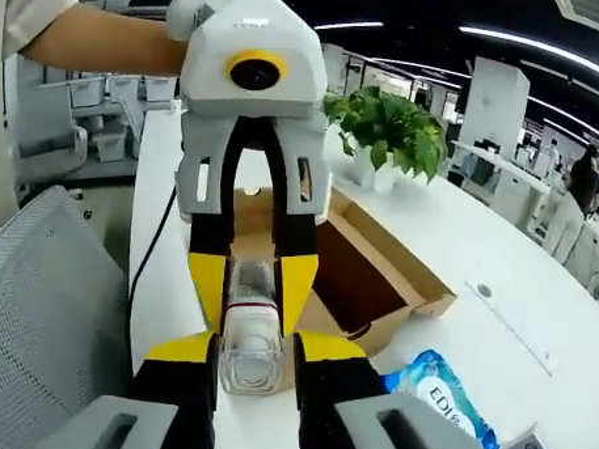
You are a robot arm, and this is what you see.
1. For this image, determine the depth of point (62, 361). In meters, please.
About 0.159 meters from the camera.
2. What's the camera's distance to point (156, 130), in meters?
It's about 0.996 meters away.
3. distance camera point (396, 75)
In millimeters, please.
5529 millimeters from the camera.
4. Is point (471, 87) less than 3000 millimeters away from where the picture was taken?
no
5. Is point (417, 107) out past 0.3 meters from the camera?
yes
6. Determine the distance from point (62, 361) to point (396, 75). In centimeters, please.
Approximately 694.6 centimeters.
